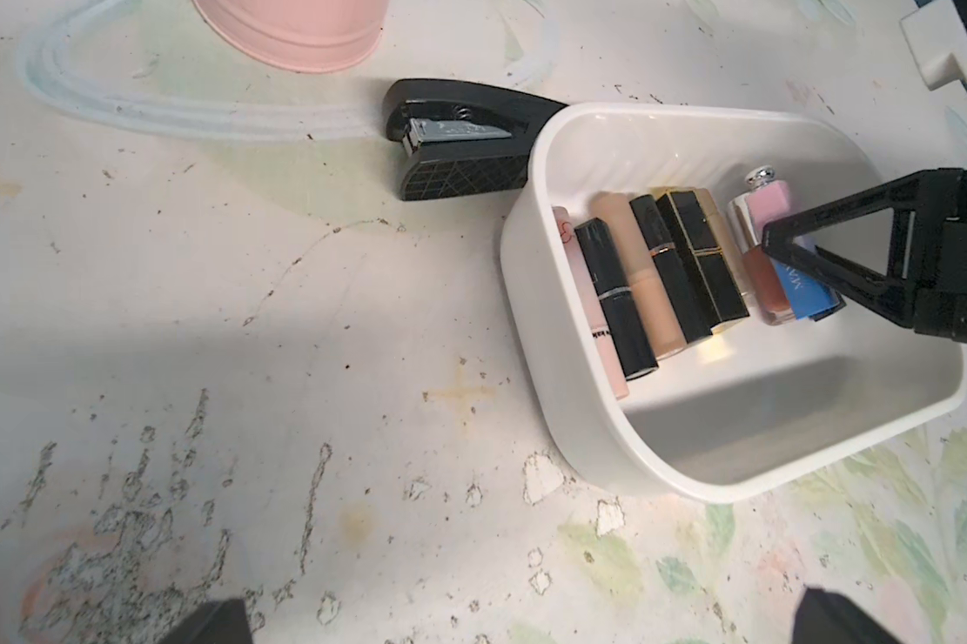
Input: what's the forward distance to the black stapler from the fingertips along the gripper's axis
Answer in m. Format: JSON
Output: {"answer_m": 0.218}
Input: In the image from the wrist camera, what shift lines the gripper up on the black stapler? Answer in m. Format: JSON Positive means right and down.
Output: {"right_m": -0.026, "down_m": -0.021}
